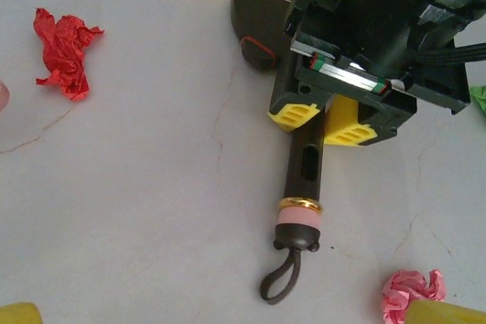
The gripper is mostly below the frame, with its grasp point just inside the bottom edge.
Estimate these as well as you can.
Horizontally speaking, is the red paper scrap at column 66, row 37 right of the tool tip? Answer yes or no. No
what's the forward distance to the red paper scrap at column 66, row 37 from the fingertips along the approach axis Approximately 0.195m
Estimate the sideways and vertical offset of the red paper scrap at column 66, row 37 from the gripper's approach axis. 0.106m left; 0.057m up
